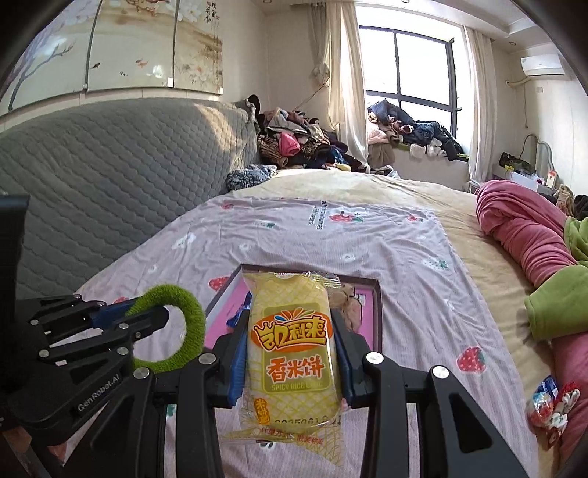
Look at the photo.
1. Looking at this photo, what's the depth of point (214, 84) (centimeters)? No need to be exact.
~128 cm.
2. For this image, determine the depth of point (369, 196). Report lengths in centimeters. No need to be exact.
~101 cm.
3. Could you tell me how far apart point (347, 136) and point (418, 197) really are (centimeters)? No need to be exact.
~144 cm.
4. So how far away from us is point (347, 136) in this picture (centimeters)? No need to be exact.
~210 cm.
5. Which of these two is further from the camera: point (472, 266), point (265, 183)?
Point (265, 183).
